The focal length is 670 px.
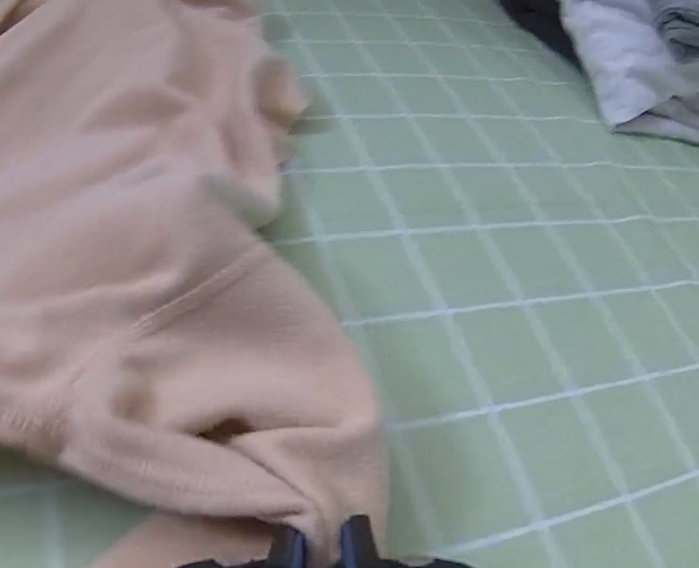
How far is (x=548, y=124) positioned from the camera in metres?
0.390

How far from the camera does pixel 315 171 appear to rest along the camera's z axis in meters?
0.315

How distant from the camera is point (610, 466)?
0.742 feet

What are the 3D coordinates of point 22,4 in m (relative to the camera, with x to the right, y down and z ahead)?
(-0.189, -0.171, 0.336)

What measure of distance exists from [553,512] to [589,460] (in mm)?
28

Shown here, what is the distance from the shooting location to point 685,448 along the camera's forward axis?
23.7cm

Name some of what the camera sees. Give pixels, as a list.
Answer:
- peach shirt (28, 247)

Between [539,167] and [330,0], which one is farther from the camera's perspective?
[330,0]

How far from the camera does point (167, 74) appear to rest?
0.303 meters

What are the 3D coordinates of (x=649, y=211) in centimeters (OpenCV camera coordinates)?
(16.7, -4.4, 34.7)

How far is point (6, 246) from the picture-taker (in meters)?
0.200

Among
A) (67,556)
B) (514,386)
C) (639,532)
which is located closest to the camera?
(67,556)

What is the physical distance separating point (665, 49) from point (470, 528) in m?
0.339

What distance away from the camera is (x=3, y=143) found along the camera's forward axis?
0.800ft

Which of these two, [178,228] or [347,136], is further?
[347,136]

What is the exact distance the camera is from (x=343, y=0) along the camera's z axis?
47.6 cm

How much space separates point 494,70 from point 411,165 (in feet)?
0.479

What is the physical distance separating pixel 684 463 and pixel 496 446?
0.268 feet
